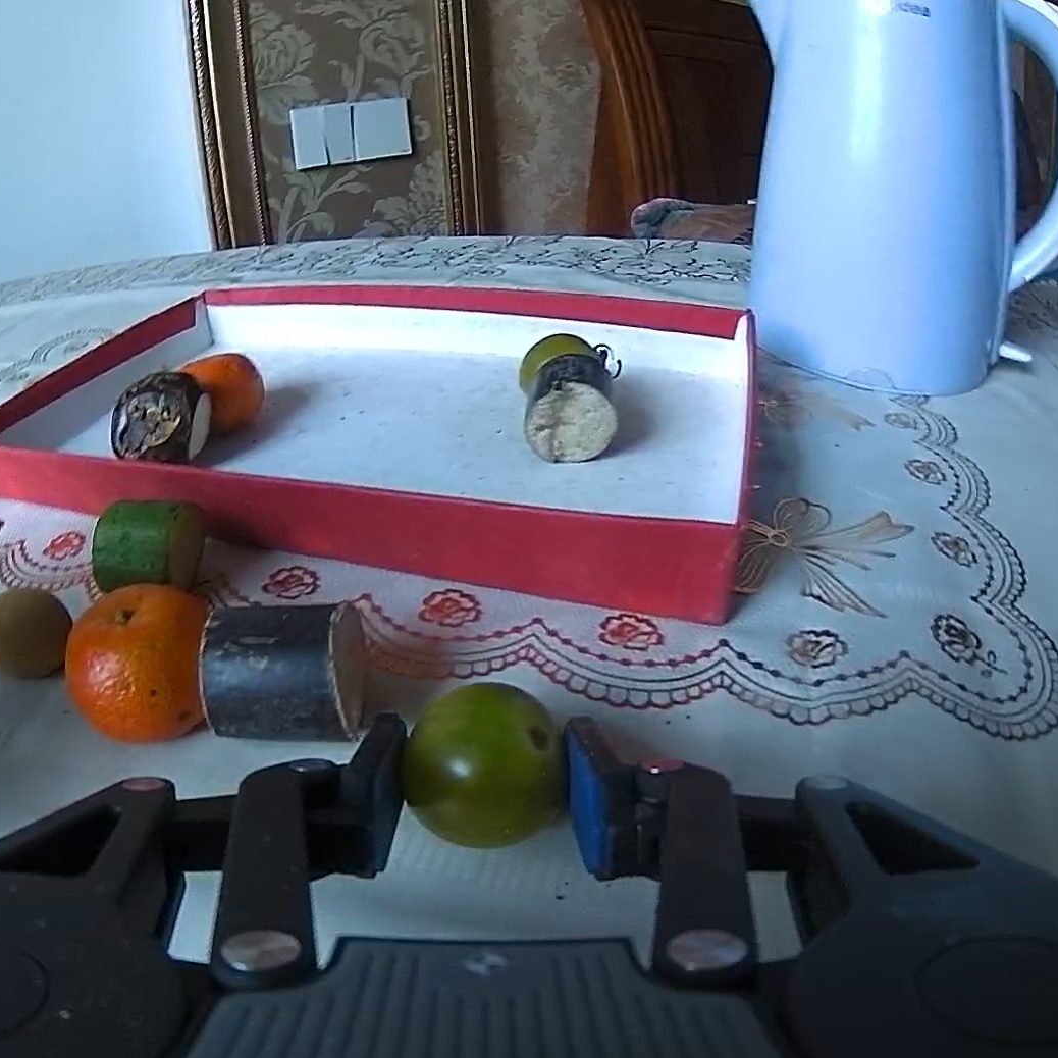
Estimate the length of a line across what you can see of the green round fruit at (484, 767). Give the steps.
Physical size ≈ 2.9 cm
Edges: (484, 682), (484, 847)
Size in the image = 847 − 682 = 165 px
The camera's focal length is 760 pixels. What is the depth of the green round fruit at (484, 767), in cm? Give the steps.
Distance = focal length × physical size / size in the image = 760 × 2.9 / 165 = 13.4 cm
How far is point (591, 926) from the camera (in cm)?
13.5
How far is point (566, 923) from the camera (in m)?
0.136
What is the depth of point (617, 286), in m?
0.484
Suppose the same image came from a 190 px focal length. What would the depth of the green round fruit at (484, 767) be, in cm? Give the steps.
Distance = focal length × physical size / size in the image = 190 × 2.9 / 165 = 3.3 cm
